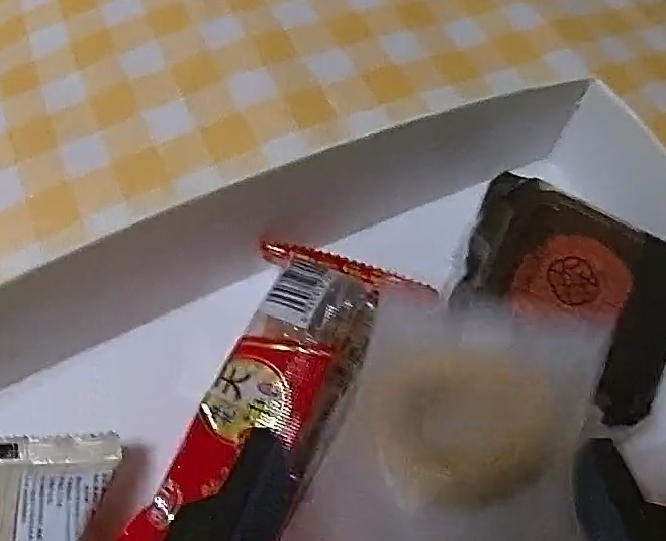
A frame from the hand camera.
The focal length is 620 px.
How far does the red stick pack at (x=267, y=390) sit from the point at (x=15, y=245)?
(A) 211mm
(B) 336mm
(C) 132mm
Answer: C
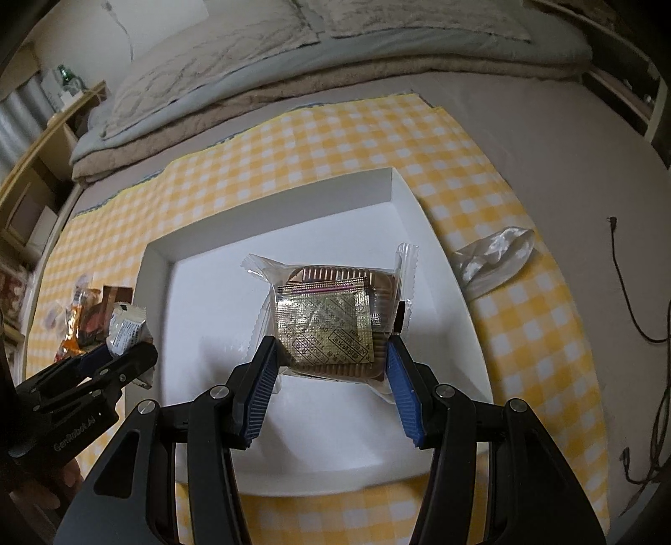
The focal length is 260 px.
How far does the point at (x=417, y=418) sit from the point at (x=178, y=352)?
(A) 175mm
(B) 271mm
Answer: B
